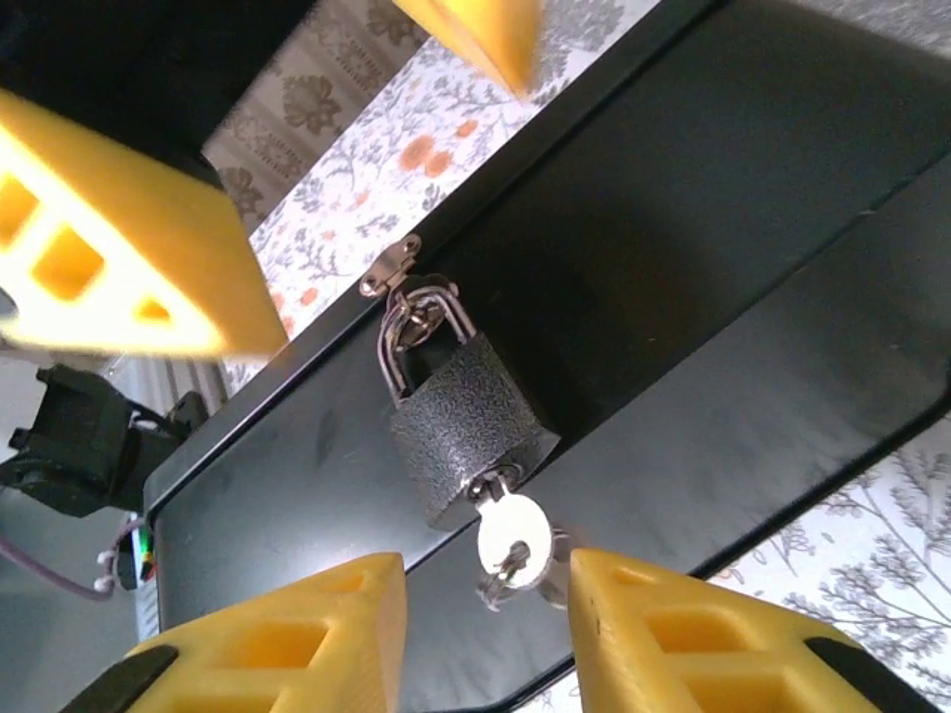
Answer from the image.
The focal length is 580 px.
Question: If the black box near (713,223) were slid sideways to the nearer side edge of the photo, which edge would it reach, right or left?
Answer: right

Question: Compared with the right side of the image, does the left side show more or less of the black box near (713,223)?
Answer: less

